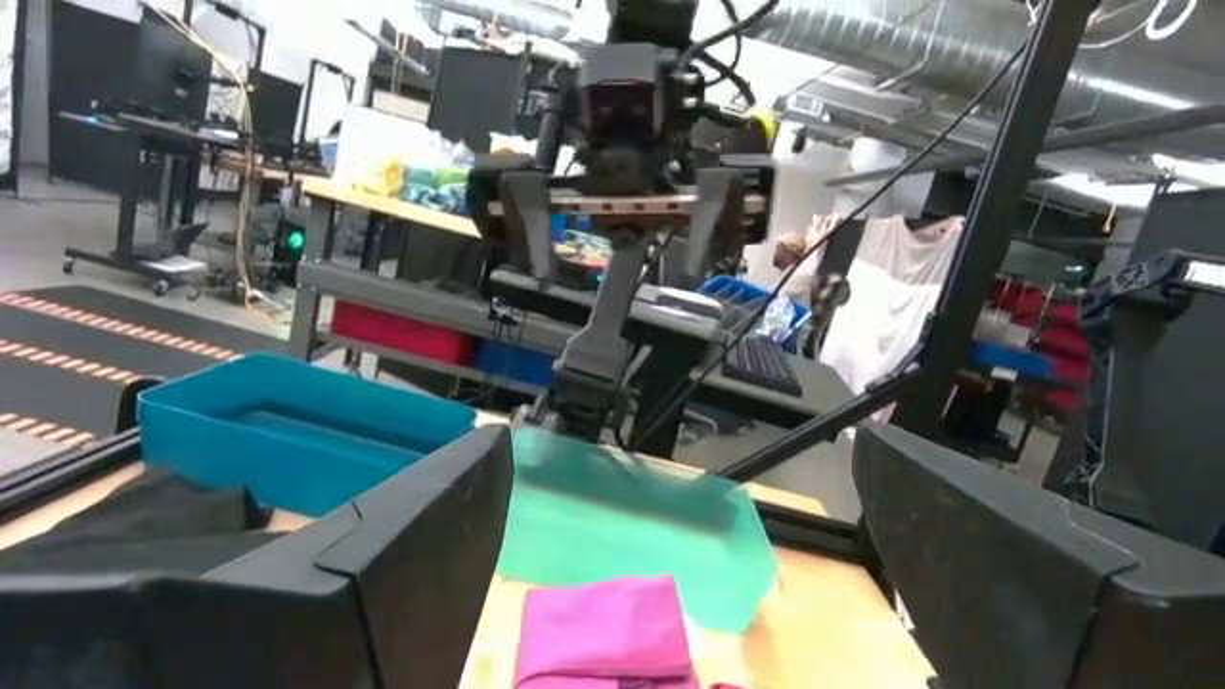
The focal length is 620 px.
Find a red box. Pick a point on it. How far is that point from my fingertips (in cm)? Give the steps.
Where the fingertips would meet: pixel (675, 459), depth ≈ 11.0 cm
Red box: pixel (364, 324), depth ≈ 238.4 cm
Ahead = object depth - fingertip depth = 238.4 - 11.0 = 227.4 cm
Right of the fingertips ≈ -98.4 cm
Down from the fingertips ≈ -12.0 cm
Total distance = sqrt(ahead^2 + right^2 + down^2) = sqrt(227.4^2 + (-98.4)^2 + (-12.0)^2) = 248.1 cm
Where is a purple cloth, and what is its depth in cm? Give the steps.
Pixel: (601, 640)
Edges: (521, 632), (684, 632)
Span in pixels = 684 - 521 = 163 px
Real span ≈ 11.1 cm
Distance from the camera = focal length * real span / span in pixels = 620 * 11.1 / 163 = 42.2 cm
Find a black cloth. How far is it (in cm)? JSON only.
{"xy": [167, 525], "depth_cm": 41.7}
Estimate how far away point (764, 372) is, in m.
1.242
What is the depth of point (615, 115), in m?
0.359
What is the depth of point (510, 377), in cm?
244.7
